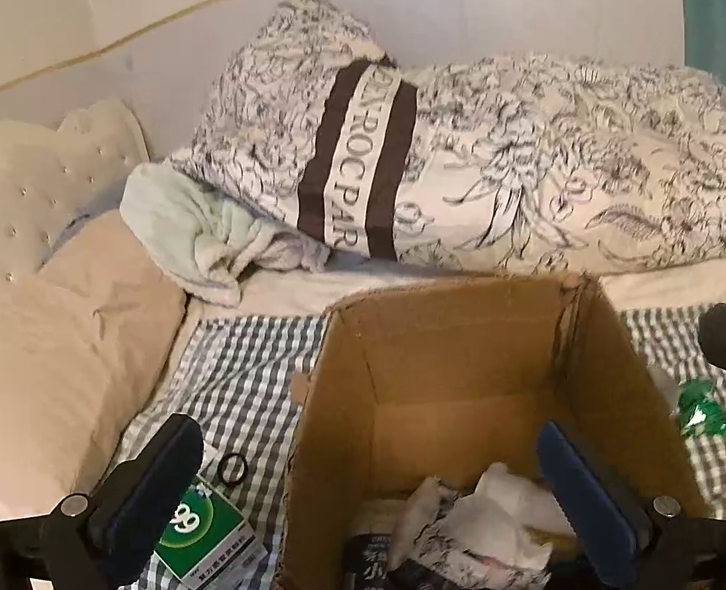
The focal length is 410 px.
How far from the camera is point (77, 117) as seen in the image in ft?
3.56

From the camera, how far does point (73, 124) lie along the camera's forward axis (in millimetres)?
1071

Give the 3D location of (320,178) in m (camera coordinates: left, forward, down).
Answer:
(0.055, 0.520, -0.152)

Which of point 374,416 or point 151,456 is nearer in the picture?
point 151,456

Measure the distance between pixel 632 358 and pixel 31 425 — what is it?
55.6 centimetres

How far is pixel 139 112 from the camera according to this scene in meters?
1.33

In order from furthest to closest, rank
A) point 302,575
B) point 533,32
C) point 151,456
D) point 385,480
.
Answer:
point 533,32, point 385,480, point 302,575, point 151,456

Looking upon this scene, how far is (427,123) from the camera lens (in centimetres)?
52.3

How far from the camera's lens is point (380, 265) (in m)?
0.65

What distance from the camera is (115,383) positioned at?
41.0 cm

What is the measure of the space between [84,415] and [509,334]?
0.44 meters

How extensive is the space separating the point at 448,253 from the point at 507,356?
20.0 cm

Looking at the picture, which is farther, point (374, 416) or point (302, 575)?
point (374, 416)

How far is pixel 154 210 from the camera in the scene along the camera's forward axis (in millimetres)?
605

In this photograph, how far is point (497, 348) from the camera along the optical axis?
0.36 m

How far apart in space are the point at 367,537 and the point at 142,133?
5.429ft

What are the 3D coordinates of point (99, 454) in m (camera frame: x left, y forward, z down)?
(0.279, 0.343, 0.166)

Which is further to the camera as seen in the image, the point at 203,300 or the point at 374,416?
the point at 203,300

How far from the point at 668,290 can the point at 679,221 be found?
107mm

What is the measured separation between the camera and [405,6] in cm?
97.4

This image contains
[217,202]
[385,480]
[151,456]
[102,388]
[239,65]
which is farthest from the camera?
[239,65]

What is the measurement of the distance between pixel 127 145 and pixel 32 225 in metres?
0.53

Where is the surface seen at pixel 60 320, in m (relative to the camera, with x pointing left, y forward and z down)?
(0.426, 0.462, 0.033)
